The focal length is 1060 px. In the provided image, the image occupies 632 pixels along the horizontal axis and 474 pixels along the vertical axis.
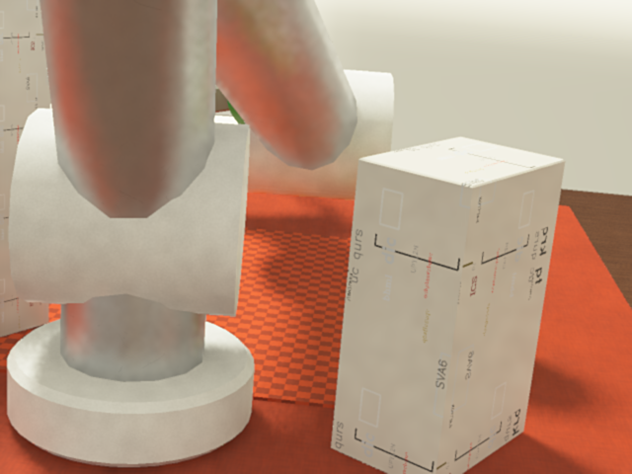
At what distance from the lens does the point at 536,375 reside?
67.7 centimetres

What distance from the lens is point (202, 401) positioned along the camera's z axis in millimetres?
526

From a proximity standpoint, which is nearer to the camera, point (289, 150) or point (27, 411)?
point (27, 411)

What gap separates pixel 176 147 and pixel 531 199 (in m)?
0.18

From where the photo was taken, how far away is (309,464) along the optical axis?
54.4cm

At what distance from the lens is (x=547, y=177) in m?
0.54

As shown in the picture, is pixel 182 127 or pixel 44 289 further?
pixel 44 289

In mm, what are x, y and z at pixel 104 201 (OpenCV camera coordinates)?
(-98, -16, 493)

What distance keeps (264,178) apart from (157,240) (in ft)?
0.97

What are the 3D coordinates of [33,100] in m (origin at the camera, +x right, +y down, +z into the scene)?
(-0.169, -0.082, 0.634)

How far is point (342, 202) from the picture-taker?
3.426 ft

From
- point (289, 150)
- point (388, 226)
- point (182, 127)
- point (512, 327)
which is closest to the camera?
point (182, 127)

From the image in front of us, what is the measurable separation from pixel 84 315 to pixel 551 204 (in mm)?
246

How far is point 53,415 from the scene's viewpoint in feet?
1.70

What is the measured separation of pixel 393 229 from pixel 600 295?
15.01 inches

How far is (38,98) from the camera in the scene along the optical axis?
25.05 inches

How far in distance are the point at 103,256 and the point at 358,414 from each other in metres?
0.15

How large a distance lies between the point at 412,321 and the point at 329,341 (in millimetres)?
190

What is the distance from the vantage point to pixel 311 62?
0.62 m

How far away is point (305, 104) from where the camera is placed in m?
0.66

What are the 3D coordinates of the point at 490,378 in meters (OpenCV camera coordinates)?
(0.089, 0.073, 0.545)

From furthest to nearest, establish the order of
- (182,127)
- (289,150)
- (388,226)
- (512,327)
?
1. (289,150)
2. (512,327)
3. (388,226)
4. (182,127)
